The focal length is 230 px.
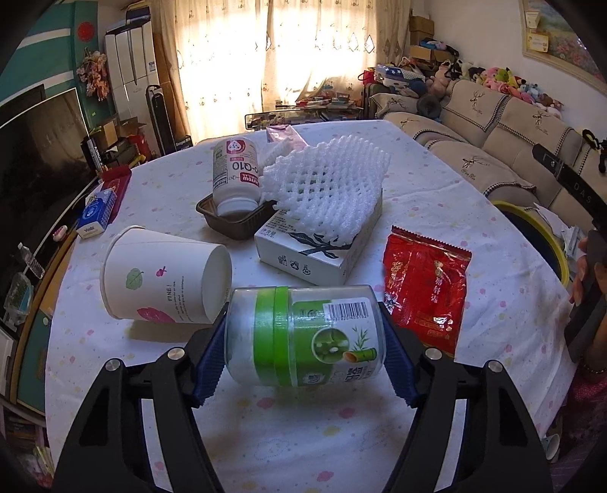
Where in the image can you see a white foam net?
(326, 186)

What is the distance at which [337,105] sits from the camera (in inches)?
85.38

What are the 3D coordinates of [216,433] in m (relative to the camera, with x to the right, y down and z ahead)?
(-0.051, 0.110, 0.101)

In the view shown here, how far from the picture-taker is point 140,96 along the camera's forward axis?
4.841ft

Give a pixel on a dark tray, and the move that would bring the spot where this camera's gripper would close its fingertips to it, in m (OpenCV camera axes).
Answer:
[231,224], offset (-0.059, -0.057, 0.063)

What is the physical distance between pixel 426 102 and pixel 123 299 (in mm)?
2413

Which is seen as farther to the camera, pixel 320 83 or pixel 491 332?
pixel 320 83

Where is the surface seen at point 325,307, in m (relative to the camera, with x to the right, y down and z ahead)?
(0.011, 0.026, 0.102)

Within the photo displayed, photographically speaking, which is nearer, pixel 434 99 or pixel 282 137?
pixel 282 137

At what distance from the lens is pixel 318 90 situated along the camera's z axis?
224.5 centimetres

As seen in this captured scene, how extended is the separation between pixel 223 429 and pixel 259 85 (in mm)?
2877

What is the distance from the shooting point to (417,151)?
35.0 cm

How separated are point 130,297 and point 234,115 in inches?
110.80

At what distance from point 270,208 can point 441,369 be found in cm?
18.3

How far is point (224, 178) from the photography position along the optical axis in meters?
0.20

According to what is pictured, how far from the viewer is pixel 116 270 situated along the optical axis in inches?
4.71

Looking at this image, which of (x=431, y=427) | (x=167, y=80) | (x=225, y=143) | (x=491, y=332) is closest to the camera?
(x=431, y=427)

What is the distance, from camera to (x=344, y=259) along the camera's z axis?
0.16 m

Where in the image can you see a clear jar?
(304,334)

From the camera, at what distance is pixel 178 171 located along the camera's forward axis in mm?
323
